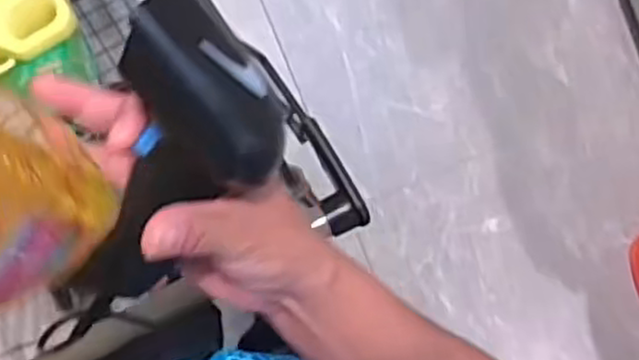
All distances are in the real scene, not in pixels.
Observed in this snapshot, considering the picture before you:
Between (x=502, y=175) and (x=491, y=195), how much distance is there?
0.140 ft

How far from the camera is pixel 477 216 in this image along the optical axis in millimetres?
1413

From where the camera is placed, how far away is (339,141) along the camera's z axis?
4.562 ft

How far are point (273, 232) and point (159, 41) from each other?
11.7cm

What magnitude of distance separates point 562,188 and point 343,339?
112.1cm

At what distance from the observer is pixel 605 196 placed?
4.678ft

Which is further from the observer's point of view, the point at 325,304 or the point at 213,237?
the point at 325,304

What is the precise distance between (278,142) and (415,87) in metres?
1.071

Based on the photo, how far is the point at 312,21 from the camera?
1369 mm

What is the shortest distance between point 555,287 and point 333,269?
1130mm

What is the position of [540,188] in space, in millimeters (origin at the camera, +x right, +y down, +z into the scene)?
(429, 19, 1421)

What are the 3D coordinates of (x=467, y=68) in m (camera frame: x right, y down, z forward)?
(0.281, -0.208, 1.404)

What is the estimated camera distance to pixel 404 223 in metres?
1.405

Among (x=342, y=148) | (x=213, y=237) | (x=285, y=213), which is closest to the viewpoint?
(x=213, y=237)

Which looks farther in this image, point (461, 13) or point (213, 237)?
point (461, 13)

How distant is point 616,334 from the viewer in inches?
55.55

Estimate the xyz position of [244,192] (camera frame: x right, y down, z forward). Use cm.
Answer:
(-3.6, 0.6, 35.8)

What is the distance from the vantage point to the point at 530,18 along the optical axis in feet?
4.618

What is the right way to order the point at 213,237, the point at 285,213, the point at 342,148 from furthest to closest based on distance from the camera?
the point at 342,148
the point at 285,213
the point at 213,237

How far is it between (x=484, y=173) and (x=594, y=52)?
1.005ft

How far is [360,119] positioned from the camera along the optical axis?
1.387 m

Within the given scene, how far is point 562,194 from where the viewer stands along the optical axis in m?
1.425

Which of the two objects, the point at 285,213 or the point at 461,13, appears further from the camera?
the point at 461,13
